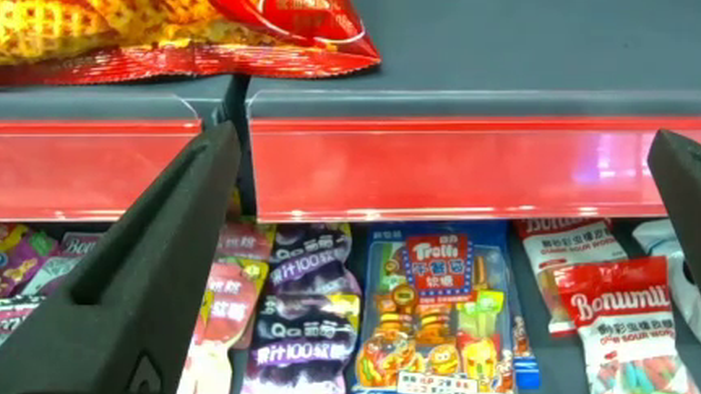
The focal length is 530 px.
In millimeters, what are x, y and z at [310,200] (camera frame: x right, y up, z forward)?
(-19, -1, 267)

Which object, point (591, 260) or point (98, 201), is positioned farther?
point (591, 260)

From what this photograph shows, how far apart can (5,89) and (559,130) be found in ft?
0.848

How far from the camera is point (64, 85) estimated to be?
0.260 m

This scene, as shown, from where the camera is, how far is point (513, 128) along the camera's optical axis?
23.6cm

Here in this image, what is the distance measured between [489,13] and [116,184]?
20.7 cm

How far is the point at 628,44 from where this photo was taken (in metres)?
0.243

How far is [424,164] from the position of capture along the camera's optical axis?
0.826 ft

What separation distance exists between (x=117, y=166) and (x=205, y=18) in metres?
0.084

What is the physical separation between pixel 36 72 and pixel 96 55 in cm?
2.8

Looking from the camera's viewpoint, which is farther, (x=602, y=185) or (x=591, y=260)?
(x=591, y=260)

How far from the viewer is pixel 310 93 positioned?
0.784 feet

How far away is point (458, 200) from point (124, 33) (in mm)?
177

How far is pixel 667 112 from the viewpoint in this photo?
0.223m

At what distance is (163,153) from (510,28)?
0.181 metres

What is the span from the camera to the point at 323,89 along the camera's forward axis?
0.239 metres

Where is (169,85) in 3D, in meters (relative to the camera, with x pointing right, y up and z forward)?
(-0.083, 0.053, 0.254)

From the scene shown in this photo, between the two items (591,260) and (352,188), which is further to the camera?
(591,260)

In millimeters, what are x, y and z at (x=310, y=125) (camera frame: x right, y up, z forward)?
(-17, 33, 245)

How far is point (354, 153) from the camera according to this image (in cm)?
25.1

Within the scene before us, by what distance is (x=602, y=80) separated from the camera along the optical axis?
0.229 m
